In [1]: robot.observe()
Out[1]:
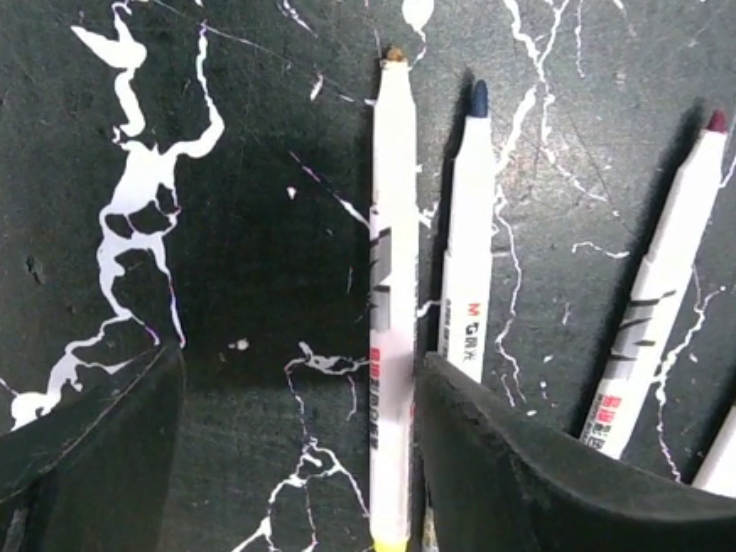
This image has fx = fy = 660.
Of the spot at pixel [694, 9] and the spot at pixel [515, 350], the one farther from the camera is the spot at pixel [515, 350].
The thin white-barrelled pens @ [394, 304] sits 141 millimetres from the camera.
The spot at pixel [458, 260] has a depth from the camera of 142 millimetres.
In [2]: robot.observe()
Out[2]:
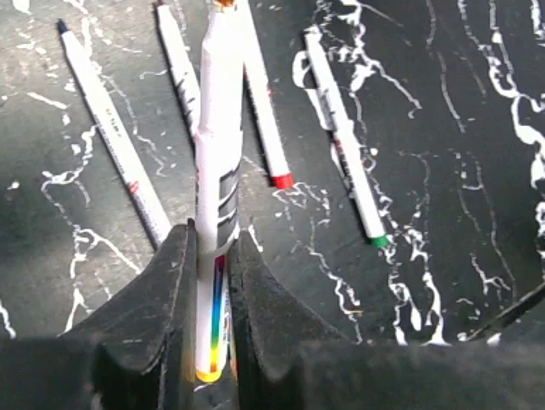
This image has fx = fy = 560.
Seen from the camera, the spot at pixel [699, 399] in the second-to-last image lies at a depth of 176 millimetres.
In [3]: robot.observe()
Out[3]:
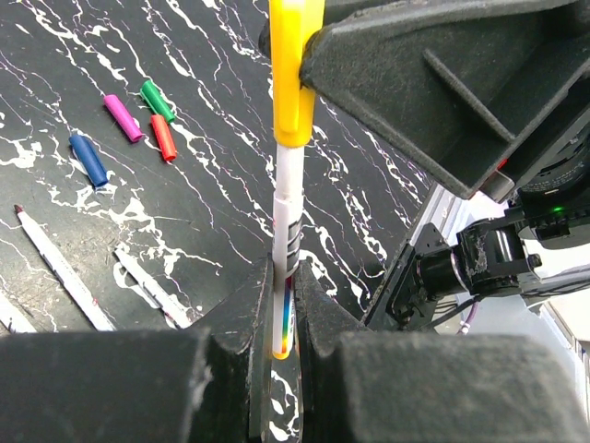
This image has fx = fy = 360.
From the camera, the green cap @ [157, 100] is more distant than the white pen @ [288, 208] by 217 millimetres.
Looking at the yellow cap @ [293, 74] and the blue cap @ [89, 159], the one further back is the blue cap.
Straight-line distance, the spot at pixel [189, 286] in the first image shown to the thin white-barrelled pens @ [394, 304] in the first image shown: 45 millimetres.
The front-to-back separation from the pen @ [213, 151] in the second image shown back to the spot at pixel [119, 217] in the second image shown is 148 millimetres.
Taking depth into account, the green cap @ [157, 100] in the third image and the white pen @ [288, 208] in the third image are 271 millimetres apart.
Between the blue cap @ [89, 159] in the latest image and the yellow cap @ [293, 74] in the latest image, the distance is 247 millimetres.
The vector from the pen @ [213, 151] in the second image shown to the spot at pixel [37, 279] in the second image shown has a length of 170 millimetres.
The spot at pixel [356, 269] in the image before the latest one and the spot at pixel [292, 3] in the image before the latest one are 156 millimetres apart.
